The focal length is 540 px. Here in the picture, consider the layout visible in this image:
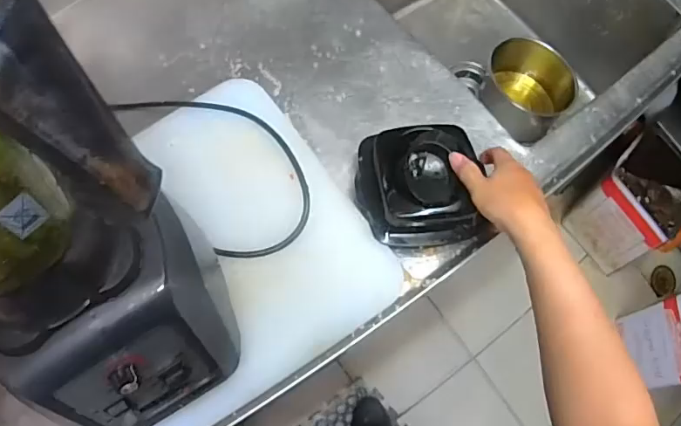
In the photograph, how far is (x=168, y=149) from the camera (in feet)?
2.025

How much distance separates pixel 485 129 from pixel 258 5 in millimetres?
381

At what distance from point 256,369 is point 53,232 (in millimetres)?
309

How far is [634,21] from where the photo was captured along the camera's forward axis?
96.8 centimetres

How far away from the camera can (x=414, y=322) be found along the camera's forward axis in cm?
142.8

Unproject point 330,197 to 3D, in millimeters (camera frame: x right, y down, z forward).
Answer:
(-12, -17, 604)

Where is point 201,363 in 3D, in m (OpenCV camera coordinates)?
(-0.124, 0.136, 0.459)

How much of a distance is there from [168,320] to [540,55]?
0.956 meters

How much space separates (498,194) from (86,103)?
414mm

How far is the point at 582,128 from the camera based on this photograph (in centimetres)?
70.1

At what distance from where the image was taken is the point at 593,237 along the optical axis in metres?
1.418

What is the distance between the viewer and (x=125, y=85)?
2.355ft

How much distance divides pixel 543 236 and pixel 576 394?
0.151m

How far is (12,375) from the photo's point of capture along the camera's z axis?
0.338m

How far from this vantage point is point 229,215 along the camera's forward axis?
584 mm

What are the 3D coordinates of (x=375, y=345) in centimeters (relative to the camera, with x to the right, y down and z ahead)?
(9.5, 34.5, 137.8)

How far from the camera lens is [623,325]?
1398mm
